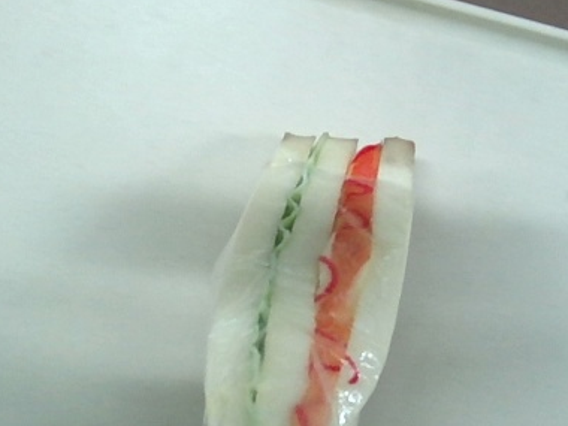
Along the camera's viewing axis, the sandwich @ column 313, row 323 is 5.5 inches out.
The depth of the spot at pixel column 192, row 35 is 8.7 inches.
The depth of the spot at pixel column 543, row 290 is 9.4 inches.
